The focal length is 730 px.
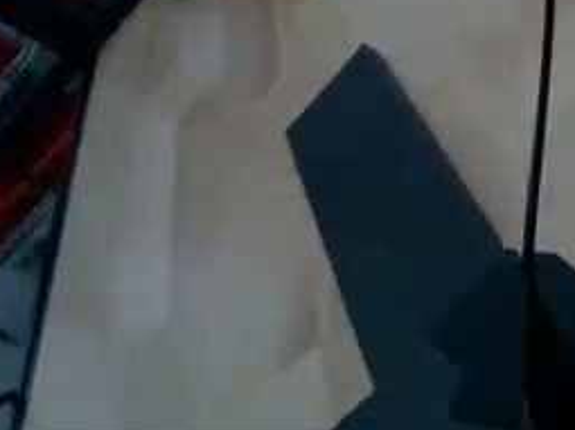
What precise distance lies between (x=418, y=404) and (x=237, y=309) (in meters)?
0.24

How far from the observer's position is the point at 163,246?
0.38 metres

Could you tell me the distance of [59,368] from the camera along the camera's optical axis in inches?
16.34

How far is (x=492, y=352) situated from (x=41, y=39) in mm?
662

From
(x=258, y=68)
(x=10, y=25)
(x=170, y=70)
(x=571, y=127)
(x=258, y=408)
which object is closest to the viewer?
(x=571, y=127)

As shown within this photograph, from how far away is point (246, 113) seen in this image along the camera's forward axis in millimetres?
379

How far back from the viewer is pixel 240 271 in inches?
12.41

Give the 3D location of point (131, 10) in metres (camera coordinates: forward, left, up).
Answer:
(0.659, 0.129, 0.176)

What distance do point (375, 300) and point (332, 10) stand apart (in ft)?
0.59

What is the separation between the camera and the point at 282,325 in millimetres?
274

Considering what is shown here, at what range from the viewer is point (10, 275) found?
352.8cm

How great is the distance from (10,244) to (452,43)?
3029 millimetres

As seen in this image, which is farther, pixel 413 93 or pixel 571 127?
pixel 413 93

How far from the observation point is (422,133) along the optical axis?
0.25m

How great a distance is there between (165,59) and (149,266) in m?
0.19

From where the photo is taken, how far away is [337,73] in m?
0.31

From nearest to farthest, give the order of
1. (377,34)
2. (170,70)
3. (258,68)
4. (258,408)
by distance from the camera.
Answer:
(258,408), (377,34), (258,68), (170,70)

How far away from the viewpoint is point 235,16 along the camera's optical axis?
45.8cm

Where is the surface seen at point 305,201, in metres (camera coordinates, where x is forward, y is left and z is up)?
(0.299, -0.008, 0.006)

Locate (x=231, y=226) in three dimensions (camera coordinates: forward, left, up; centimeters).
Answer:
(33.8, 2.3, -0.4)

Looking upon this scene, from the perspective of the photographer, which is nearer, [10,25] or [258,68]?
[258,68]

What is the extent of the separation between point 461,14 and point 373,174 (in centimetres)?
7.3

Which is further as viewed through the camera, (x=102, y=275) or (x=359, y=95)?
(x=102, y=275)
